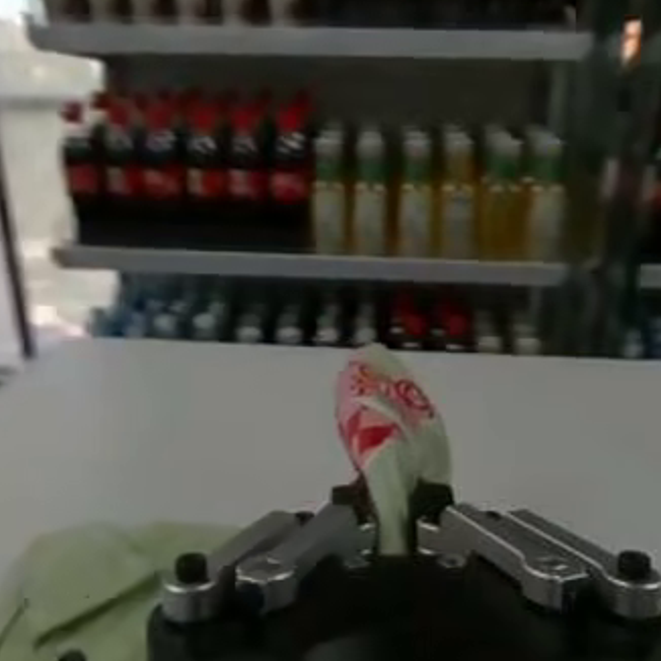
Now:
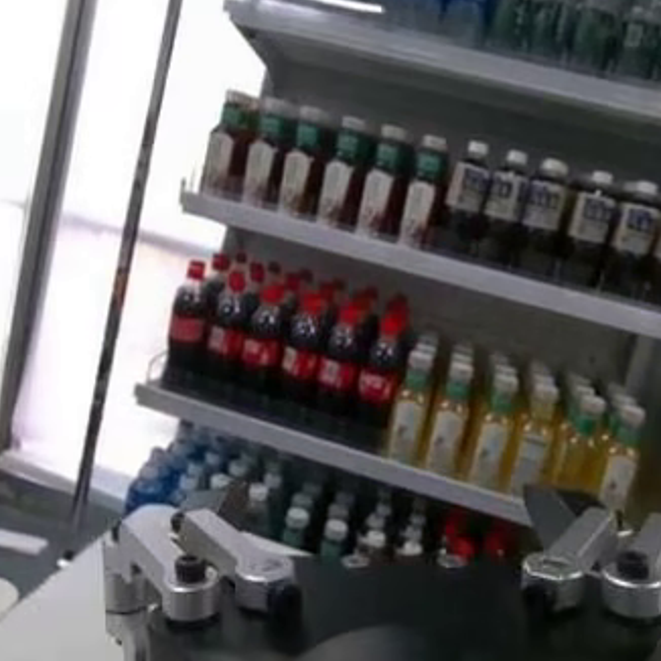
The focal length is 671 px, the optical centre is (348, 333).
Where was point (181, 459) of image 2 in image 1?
[124, 312]
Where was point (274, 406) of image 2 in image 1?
[195, 233]
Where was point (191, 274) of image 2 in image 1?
[66, 118]
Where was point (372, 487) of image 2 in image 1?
[315, 290]
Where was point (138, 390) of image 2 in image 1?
[56, 254]
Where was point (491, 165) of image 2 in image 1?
out of view
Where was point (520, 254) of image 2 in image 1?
[403, 4]
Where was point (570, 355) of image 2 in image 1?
[486, 109]
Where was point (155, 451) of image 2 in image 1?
[96, 311]
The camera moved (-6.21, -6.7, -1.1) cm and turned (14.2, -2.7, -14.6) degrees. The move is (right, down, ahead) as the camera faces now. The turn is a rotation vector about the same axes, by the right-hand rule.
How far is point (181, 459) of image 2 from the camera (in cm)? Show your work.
Same point in image 1: (124, 312)
Lens distortion: small
With the camera's turn undone = (124, 312) rotated by (-14.2, 2.7, 14.6) degrees = (147, 425)
Shift in x = 147 − 181 = -34 px
Pixels from centre = 147 − 348 = -201 px
Depth = (focal length × move right − pixels from centre × move ahead) ÷ shift = (671 × (-6.21) − (-201) × (-1.1)) ÷ (-34) = (-4166.91 − 221.1) ÷ (-34) = -4388.01 ÷ (-34) = 129.1 cm
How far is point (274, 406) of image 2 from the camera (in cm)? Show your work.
Same point in image 1: (195, 233)
Lens distortion: small
With the camera's turn undone = (195, 233) rotated by (-14.2, 2.7, 14.6) degrees = (238, 368)
Shift in y = 368 − 406 = -38 px
Pixels from centre = 368 − 333 = 35 px
Depth = (focal length × move down − pixels from centre × move ahead) ÷ shift = (671 × (-6.7) − 35 × (-1.1)) ÷ (-38) = (-4495.7 − (-38.5)) ÷ (-38) = -4457.2 ÷ (-38) = 117.3 cm
